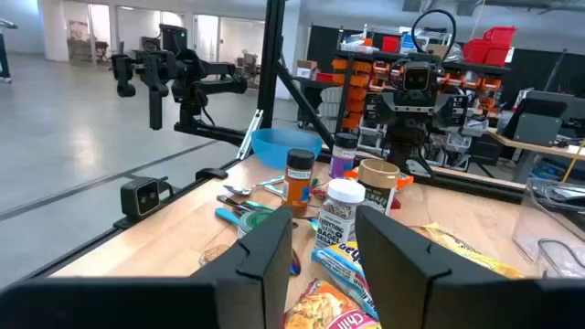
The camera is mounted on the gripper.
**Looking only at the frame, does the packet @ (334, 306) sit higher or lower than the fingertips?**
Lower.

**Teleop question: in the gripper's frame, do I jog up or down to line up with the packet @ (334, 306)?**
Down.

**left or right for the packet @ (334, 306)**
Right.

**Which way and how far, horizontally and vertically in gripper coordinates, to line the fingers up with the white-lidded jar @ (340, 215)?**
Right by 4.4 cm, down by 12.2 cm.

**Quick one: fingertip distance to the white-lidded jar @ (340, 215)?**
24.8 cm.

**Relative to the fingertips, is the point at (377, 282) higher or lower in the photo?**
Lower.

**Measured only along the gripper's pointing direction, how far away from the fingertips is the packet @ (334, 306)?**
11.1 cm.

